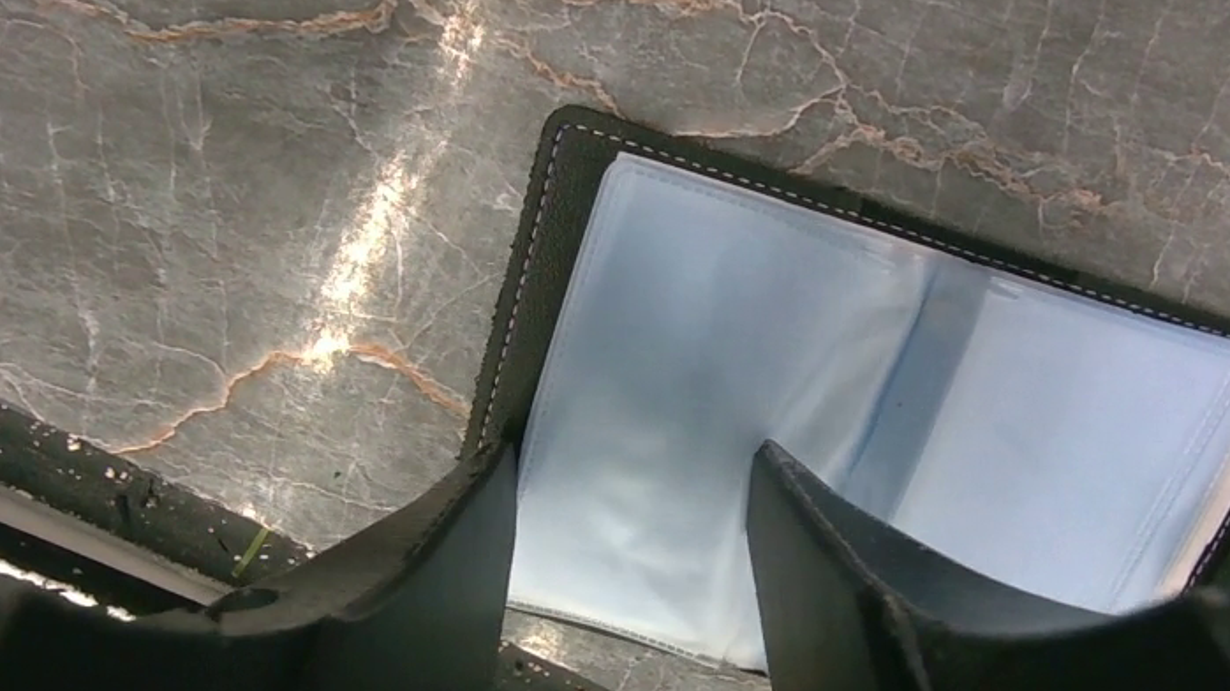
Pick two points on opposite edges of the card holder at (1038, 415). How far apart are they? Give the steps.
Physical size ≈ 15.6 cm
Edges: (492, 338), (1210, 570)
Size in the image = √((1210 − 492)² + (570 − 338)²) = 755 px
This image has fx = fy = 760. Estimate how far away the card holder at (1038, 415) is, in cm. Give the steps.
Distance = focal length × physical size / size in the image = 760 × 15.6 / 755 = 15.7 cm
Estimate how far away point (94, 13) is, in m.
0.132
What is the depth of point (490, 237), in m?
0.144
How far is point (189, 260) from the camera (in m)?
0.146
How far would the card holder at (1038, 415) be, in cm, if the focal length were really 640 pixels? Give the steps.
Distance = focal length × physical size / size in the image = 640 × 15.6 / 755 = 13.2 cm
